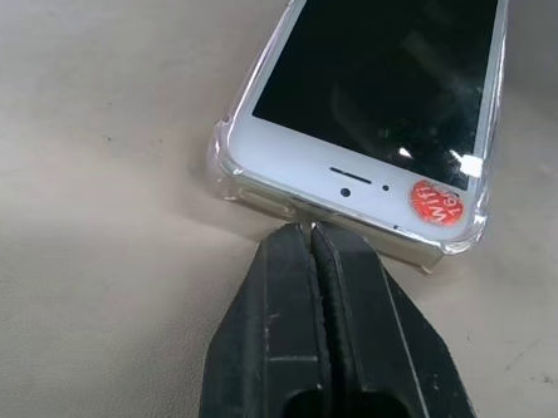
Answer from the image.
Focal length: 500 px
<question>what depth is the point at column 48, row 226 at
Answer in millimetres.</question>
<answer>99 millimetres</answer>
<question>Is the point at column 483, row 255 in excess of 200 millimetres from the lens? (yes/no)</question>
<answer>no</answer>
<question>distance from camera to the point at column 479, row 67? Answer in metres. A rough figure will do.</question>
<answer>0.13 metres</answer>
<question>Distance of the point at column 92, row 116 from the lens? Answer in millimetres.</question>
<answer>113 millimetres</answer>
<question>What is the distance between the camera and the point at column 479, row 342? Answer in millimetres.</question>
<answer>102 millimetres</answer>
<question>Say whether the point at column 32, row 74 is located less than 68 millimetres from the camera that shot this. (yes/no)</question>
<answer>no</answer>
